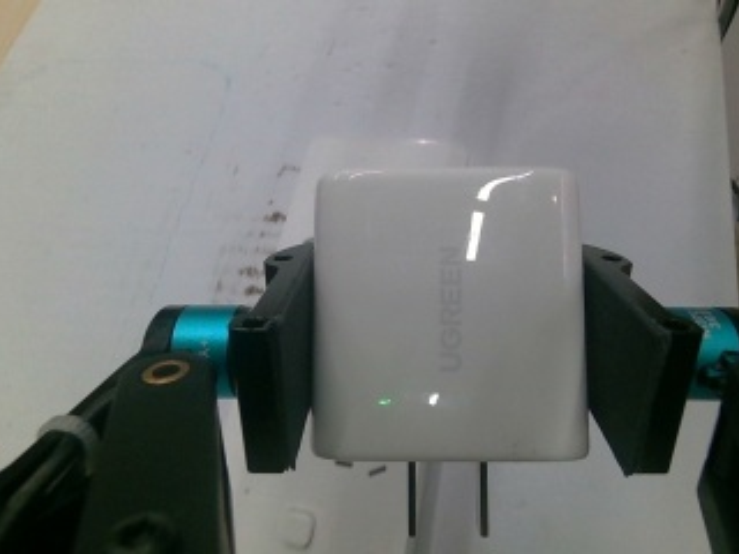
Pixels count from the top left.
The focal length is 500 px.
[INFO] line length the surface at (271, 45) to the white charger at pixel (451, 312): 321mm
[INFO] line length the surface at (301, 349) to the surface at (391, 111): 247mm
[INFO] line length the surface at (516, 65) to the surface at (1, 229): 340mm
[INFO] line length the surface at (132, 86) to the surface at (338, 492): 313mm
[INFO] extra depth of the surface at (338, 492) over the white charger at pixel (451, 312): 111mm
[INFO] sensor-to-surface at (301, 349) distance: 88mm
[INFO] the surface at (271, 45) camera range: 349mm
